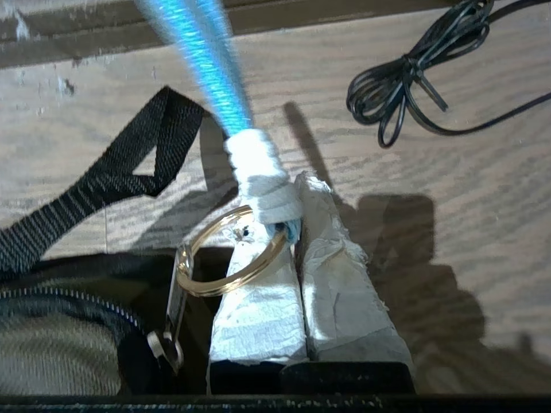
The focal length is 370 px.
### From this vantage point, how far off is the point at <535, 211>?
25.2 cm

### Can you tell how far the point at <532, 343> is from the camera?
24.5 cm

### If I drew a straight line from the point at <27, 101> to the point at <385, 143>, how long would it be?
28.0 cm

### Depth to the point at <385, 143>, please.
26.3 cm

